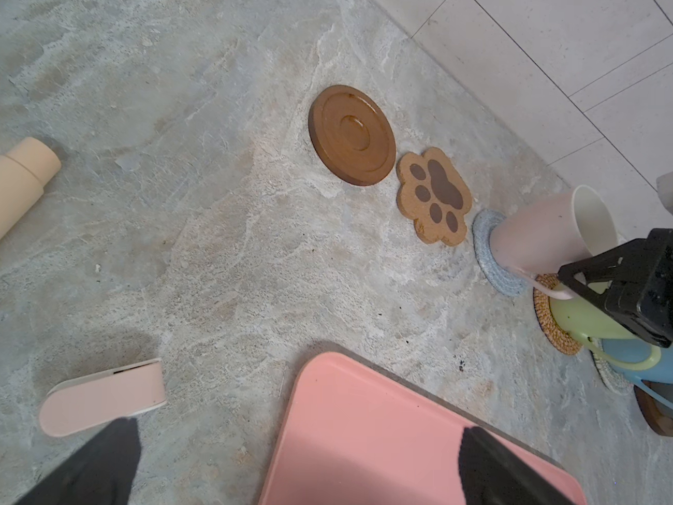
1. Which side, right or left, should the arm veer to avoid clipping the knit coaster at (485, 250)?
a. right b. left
b. left
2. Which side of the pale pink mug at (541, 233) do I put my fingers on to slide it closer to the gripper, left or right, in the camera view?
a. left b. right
b. right
